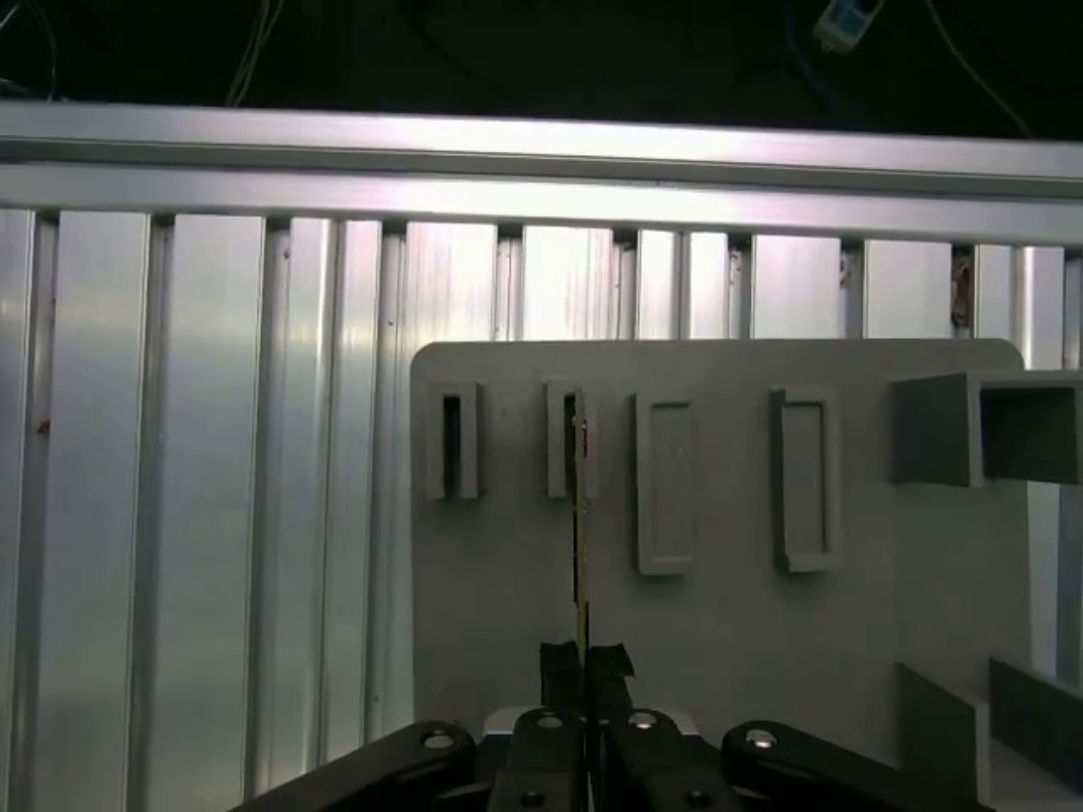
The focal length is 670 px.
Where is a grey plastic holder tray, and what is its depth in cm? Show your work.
Pixel: (784, 582)
Edges: (415, 574), (1026, 574)
Size in pixels = 1026 − 415 = 611 px
Physical size ≈ 20.6 cm
Distance = focal length × physical size ÷ size in pixels = 670 × 20.6 ÷ 611 = 22.6 cm
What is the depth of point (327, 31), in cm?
106.9
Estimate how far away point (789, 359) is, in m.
0.224
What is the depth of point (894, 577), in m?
0.223
